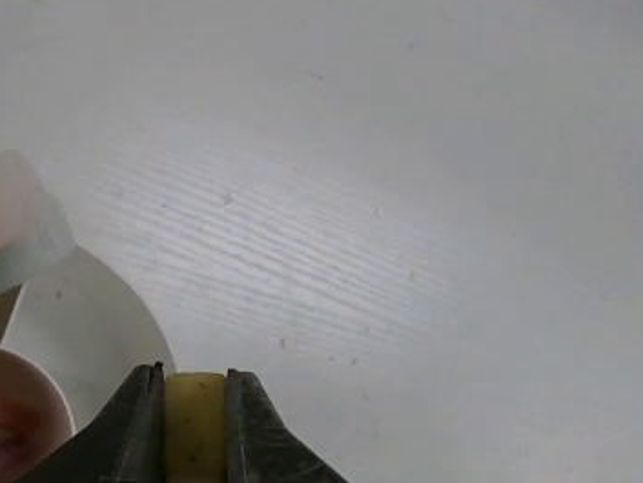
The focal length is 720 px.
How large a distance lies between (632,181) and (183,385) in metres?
0.438

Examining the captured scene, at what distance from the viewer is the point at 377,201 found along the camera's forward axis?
1.328ft

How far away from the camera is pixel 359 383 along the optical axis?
383 mm

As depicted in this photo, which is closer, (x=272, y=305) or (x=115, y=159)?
(x=115, y=159)

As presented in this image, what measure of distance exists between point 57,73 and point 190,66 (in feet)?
0.219

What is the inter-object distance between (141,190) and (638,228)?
0.332m

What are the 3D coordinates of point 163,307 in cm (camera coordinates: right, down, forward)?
(-7.7, 3.2, 33.8)

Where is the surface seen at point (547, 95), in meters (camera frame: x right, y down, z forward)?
(0.139, -0.090, 0.474)

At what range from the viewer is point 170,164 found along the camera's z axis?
350 millimetres

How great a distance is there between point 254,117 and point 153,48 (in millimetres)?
61

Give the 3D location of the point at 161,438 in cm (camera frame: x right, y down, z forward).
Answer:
(-2.7, 3.3, 11.6)

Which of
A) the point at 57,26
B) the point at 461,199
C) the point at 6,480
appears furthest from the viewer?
the point at 461,199

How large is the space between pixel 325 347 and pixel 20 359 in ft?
0.660

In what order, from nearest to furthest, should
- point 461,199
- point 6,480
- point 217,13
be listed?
point 6,480, point 217,13, point 461,199

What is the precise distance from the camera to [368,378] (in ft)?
1.267

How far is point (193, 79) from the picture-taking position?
14.28 inches

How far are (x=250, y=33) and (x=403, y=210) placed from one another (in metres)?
0.127

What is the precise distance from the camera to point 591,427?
456mm

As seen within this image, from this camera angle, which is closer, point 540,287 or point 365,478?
point 365,478

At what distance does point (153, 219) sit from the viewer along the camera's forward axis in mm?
342

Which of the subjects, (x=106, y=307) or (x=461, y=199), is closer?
(x=106, y=307)

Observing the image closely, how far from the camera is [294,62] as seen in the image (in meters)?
0.391

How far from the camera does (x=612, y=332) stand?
47.5 centimetres
